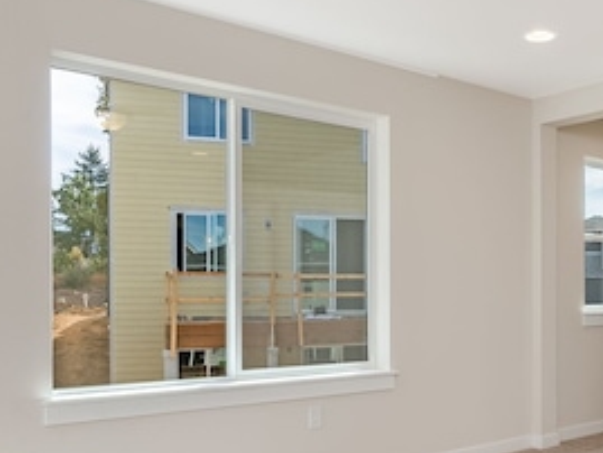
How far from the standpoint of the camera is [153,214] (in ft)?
13.1

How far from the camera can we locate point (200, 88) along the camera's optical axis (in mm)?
4148

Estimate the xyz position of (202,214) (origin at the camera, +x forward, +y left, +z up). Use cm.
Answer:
(412, 49, 5)

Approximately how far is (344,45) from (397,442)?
2370 millimetres

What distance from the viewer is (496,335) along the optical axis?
4.95 metres

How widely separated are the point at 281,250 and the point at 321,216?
0.34 m

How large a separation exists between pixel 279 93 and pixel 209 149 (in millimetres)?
493

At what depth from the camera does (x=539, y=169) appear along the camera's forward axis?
5.20m

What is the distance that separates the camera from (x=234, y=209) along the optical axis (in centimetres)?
418

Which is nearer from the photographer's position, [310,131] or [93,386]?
[93,386]

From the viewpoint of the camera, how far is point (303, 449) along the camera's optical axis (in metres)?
4.14

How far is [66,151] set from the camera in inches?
149

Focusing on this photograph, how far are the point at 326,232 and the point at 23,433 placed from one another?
6.32ft

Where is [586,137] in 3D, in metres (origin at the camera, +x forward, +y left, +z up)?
(5.61, -2.22, 0.71)

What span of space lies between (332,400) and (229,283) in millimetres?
884

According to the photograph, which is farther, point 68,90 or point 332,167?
point 332,167

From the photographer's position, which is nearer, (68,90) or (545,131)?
(68,90)

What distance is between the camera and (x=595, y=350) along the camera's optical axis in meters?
5.47

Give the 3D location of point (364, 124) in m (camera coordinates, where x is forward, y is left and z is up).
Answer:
(4.70, -0.41, 0.62)

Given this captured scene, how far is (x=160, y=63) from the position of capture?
12.9 feet

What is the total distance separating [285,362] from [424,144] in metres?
1.62
